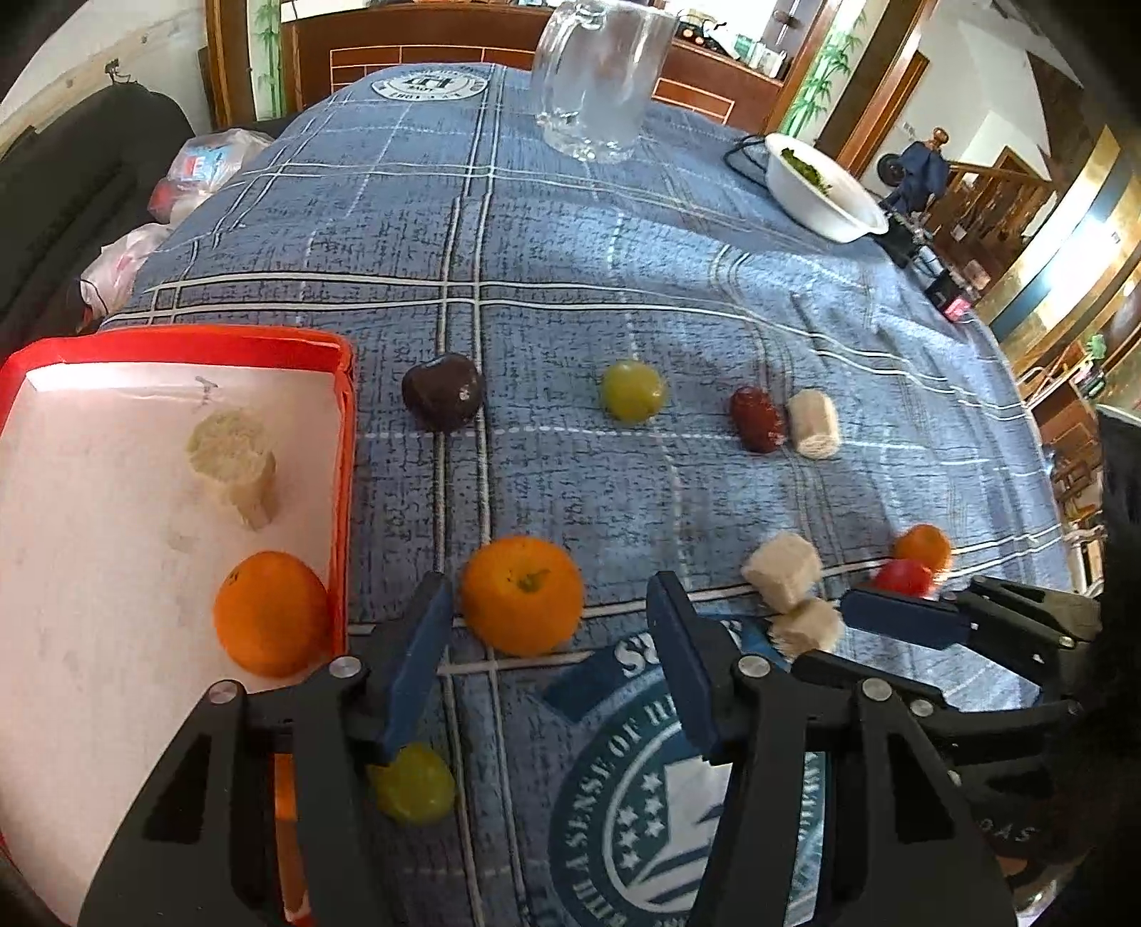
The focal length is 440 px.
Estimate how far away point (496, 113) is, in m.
0.308
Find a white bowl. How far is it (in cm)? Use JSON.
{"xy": [846, 214], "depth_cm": 27.4}
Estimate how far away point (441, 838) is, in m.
0.096
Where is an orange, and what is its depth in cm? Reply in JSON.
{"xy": [520, 590], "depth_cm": 11.4}
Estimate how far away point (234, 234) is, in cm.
16.8
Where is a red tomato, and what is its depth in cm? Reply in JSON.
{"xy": [905, 577], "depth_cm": 14.4}
